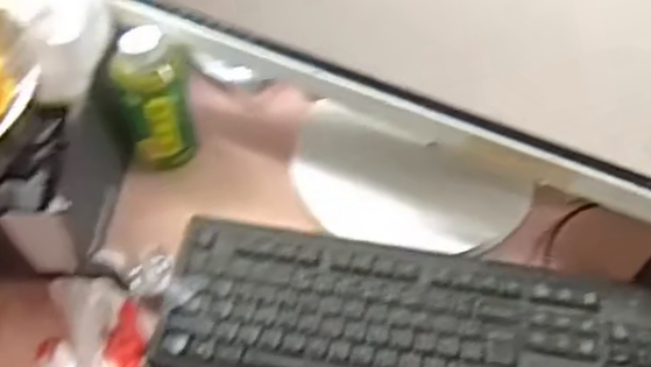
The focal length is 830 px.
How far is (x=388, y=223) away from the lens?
745mm

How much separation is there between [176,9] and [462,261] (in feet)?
1.076

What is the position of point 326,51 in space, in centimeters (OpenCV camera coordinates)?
(0.1, -11.7, 75.4)

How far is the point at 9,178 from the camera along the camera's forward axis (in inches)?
26.32

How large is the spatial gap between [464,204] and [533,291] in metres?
0.104

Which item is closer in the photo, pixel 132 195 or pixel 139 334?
pixel 139 334

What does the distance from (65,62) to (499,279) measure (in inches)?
15.82

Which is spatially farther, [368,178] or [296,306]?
[368,178]

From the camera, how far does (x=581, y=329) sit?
2.170ft

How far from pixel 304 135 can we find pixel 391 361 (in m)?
0.246

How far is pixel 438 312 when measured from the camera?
0.673 m

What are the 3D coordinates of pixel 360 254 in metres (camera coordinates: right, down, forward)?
(0.030, 0.061, 0.706)

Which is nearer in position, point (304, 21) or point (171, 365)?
point (171, 365)

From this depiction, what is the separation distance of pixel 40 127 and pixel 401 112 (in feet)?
0.985

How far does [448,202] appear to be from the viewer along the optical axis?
74.4 cm

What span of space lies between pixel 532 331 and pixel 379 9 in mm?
298

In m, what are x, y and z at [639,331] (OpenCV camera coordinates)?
(0.249, 0.117, 0.658)

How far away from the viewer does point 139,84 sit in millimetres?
707

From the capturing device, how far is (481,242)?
724 millimetres

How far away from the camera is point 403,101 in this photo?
2.233 ft

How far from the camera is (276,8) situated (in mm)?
733
